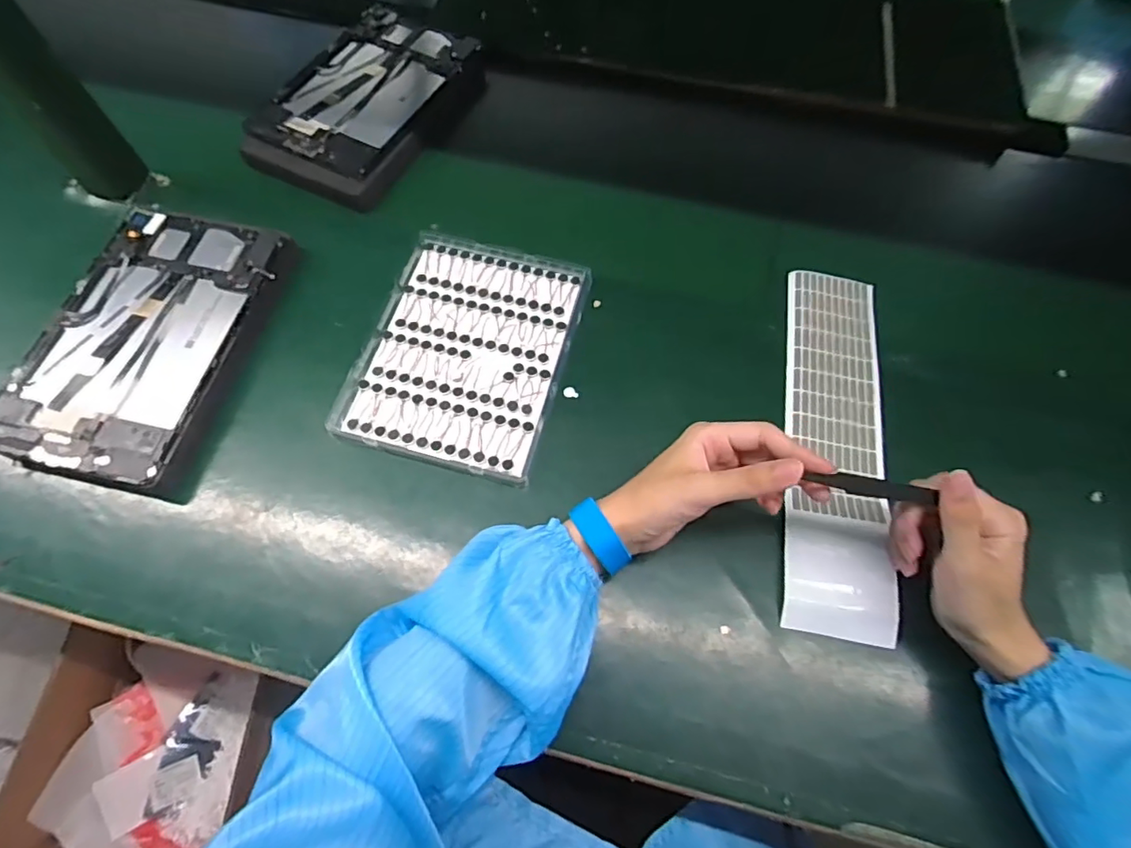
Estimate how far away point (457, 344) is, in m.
0.474
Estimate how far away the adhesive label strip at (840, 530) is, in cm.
45.2
